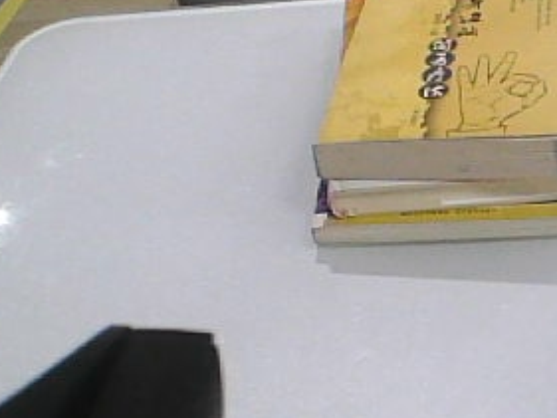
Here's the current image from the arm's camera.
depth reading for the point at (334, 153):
52.5 centimeters
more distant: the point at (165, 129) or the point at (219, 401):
the point at (165, 129)
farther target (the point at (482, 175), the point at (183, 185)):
the point at (183, 185)
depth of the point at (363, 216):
54.1 centimeters
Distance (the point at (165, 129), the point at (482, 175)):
25.0 centimeters
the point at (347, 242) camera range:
54.7 centimeters
